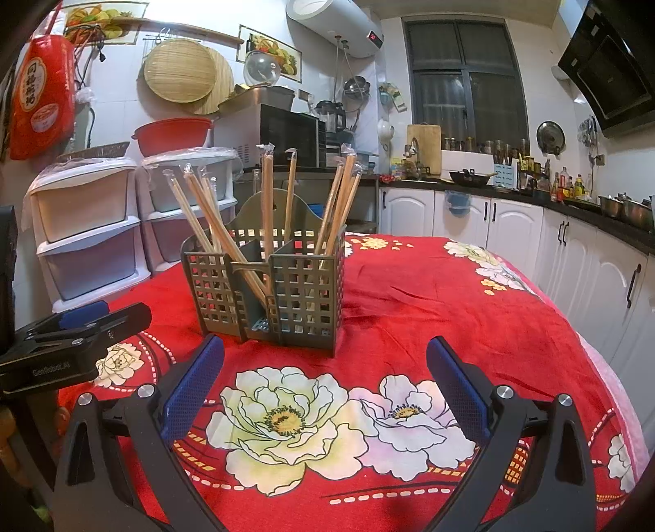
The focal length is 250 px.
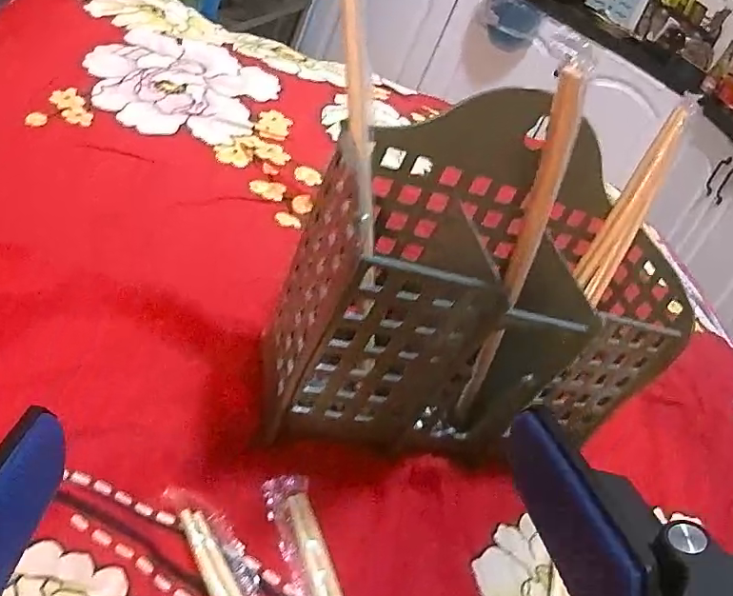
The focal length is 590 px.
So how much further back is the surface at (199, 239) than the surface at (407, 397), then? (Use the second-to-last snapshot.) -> The gap is 7.9 centimeters.
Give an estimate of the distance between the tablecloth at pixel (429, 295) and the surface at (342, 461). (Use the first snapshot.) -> Close to 26.6 centimeters.
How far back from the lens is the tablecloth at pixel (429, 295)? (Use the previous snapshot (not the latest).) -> The tablecloth at pixel (429, 295) sits about 34.1 centimeters away.
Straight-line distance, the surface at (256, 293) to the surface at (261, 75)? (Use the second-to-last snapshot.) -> Approximately 138.3 centimeters.
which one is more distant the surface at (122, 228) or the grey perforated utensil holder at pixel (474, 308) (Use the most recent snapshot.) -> The surface at (122, 228) is the more distant one.
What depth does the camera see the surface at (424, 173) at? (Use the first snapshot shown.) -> 198.7 centimeters.
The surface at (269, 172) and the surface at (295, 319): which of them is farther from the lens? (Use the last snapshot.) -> The surface at (269, 172), I'd say.
